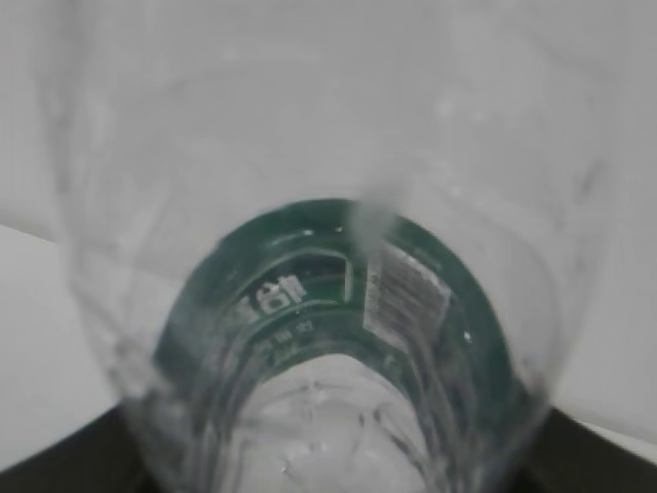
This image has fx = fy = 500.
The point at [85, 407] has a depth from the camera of thirty centimetres.
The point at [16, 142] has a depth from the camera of forty-five centimetres.
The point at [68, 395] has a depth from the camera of thirty centimetres.
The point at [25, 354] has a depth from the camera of thirty-three centimetres.
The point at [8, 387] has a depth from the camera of thirty centimetres.
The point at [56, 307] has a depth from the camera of thirty-eight centimetres.
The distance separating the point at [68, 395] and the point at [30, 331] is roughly seven centimetres.
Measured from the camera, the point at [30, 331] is thirty-five centimetres away.
